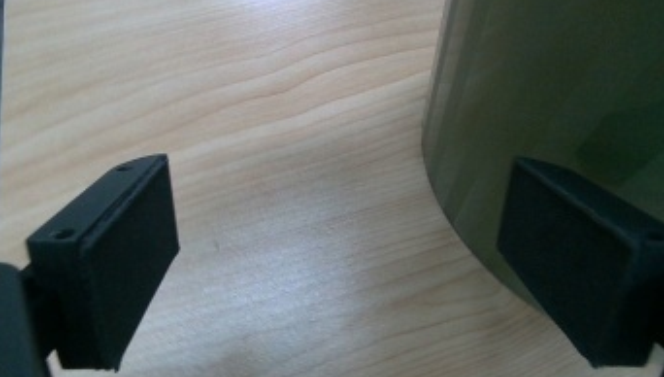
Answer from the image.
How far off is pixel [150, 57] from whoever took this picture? Close to 8.1 inches.
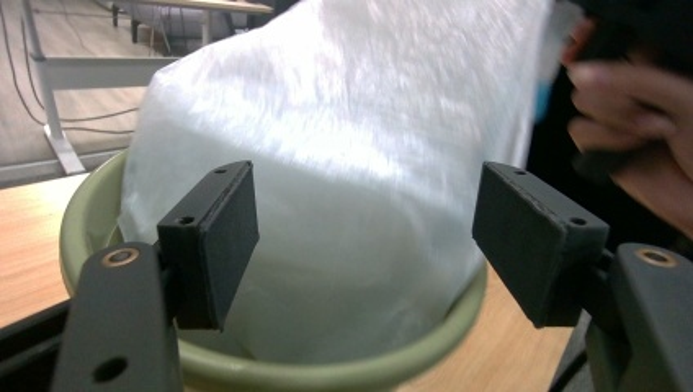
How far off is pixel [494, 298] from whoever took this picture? Close to 17.9 inches.
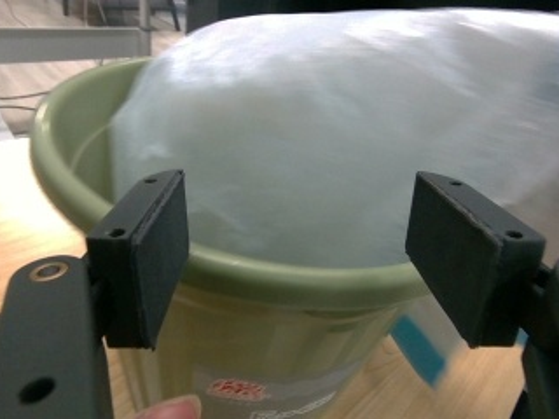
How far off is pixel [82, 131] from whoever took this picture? Close to 7.4 inches.
